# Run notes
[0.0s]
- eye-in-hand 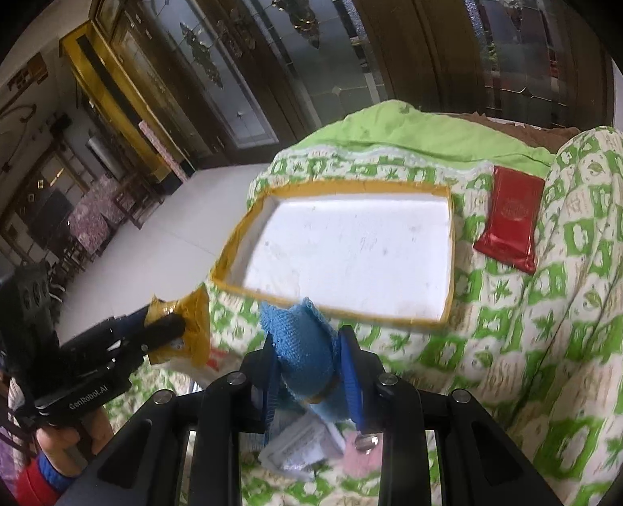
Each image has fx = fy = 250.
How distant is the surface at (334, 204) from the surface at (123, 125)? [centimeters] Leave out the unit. 273.9
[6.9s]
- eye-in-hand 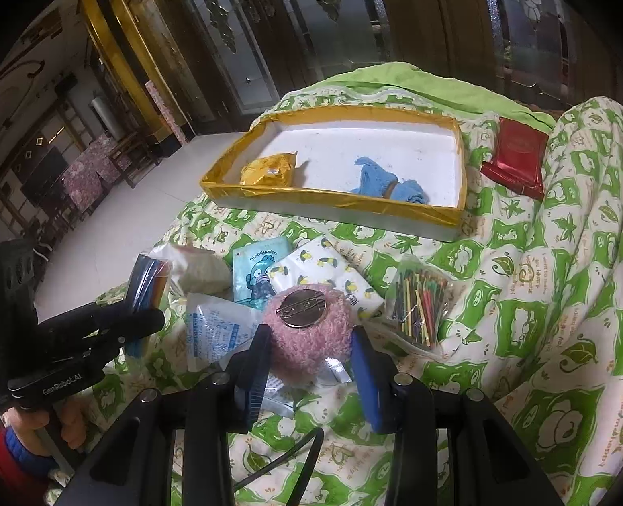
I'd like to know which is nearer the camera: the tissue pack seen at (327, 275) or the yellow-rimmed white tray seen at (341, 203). tissue pack
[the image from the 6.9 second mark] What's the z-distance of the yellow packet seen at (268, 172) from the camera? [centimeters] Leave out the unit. 27.3
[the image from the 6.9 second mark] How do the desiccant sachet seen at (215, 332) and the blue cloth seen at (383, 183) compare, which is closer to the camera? desiccant sachet
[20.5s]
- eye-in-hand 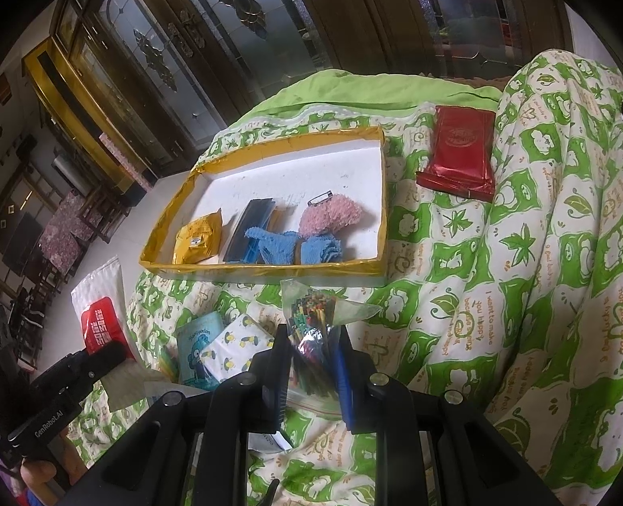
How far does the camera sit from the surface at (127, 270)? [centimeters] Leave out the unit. 142.5
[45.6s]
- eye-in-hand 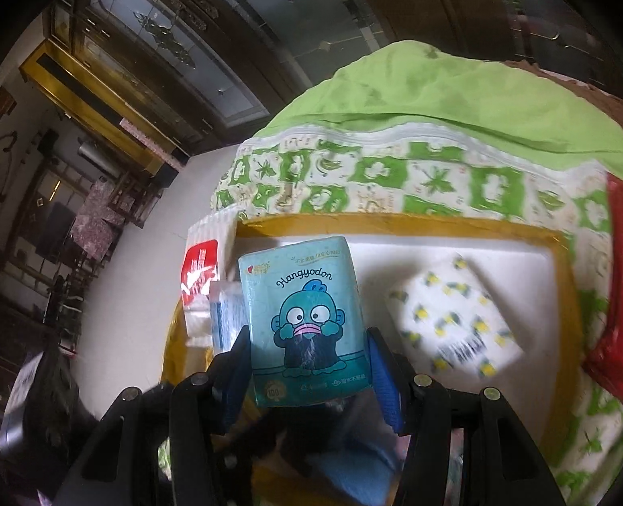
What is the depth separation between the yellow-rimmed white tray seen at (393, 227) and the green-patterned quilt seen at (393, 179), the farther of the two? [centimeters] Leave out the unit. 2.7
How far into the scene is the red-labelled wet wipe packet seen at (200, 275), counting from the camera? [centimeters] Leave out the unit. 19.2
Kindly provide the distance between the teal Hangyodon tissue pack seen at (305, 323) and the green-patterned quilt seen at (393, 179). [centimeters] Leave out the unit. 13.6
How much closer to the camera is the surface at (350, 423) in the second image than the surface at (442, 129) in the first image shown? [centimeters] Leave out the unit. 21.6
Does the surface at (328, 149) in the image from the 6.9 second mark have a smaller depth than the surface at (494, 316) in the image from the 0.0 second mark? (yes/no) no
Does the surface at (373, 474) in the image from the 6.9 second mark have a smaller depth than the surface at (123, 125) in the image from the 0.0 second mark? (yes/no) yes
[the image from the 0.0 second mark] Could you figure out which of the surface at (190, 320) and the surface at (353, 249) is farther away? surface at (353, 249)
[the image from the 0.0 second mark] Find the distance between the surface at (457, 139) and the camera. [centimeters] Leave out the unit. 32.9
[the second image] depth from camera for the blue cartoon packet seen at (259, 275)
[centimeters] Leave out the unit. 20.5
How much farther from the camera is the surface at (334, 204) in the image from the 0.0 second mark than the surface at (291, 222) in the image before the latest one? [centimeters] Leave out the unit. 11.3
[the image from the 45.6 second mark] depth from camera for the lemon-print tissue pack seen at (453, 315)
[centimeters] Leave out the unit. 10.5
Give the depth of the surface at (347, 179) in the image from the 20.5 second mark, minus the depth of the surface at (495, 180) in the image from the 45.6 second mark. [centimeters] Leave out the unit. 12.8
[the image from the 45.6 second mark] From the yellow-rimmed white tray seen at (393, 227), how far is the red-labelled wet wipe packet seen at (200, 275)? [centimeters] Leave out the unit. 15.6
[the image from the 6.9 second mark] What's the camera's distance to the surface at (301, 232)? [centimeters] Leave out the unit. 24.2
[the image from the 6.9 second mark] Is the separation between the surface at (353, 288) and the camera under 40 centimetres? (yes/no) yes
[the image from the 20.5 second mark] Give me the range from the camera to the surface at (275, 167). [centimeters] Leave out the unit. 32.8
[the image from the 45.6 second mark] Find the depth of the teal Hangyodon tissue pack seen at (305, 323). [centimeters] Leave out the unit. 10.2
